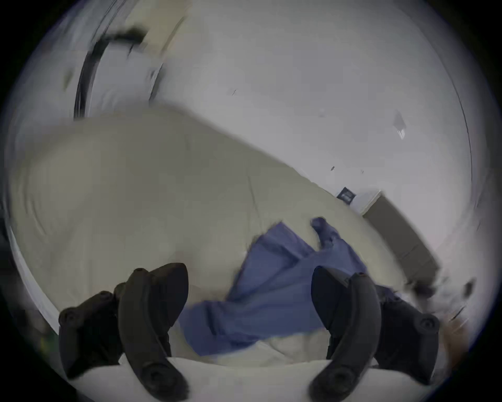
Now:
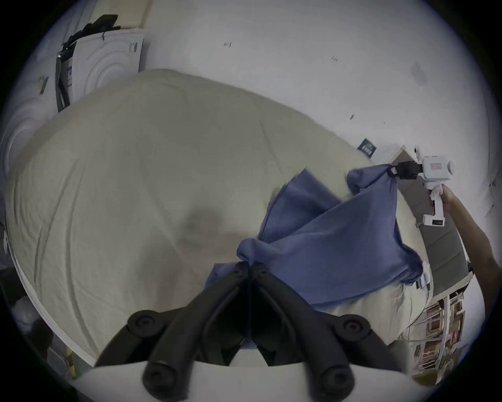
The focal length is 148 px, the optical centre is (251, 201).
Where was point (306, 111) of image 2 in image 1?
[291, 164]
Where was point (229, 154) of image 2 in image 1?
[220, 208]
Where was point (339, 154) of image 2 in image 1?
[315, 205]
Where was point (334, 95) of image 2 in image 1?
[317, 149]
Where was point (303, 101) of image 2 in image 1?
[289, 155]
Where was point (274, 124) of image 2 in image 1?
[259, 181]
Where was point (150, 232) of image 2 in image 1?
[163, 259]
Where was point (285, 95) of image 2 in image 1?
[273, 150]
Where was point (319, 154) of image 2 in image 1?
[295, 207]
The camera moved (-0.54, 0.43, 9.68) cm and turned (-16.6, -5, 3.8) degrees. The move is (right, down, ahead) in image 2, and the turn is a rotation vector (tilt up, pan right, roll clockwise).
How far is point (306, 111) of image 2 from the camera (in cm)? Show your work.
Same point in image 1: (291, 164)
Lens distortion: too large to triangulate
Depth ≈ 84.8 cm
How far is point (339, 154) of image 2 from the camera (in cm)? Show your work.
Same point in image 1: (315, 205)
Lens distortion: too large to triangulate
Depth ≈ 56.6 cm
